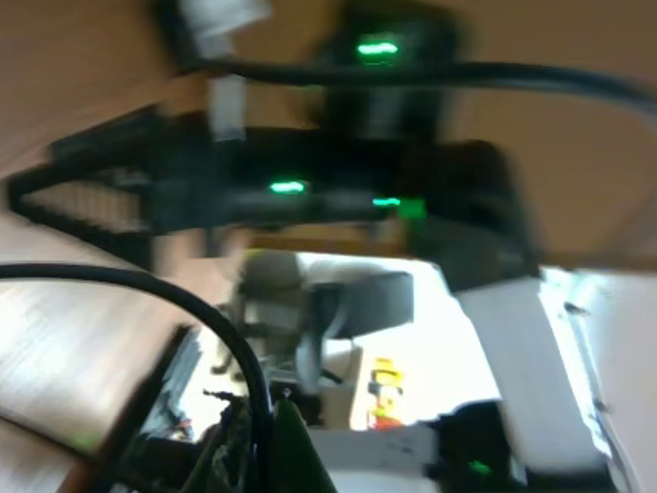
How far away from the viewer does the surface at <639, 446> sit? About 101.1 inches
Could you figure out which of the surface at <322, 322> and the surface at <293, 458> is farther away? The surface at <322, 322>
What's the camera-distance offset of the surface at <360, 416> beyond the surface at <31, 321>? About 101.3 inches
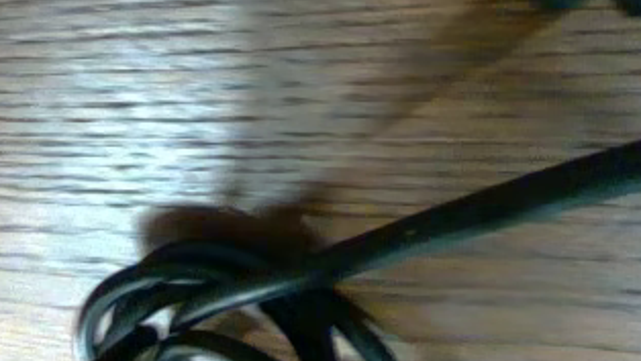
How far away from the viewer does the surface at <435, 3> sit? About 2.4 inches
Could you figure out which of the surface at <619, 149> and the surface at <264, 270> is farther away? The surface at <264, 270>
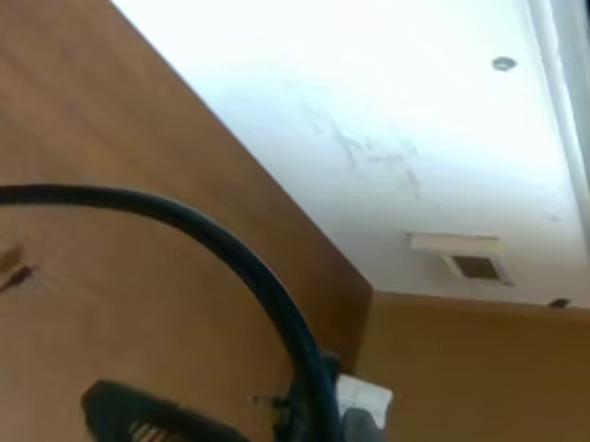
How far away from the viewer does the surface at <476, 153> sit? About 26.5 inches
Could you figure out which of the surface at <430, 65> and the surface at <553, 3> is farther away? The surface at <430, 65>
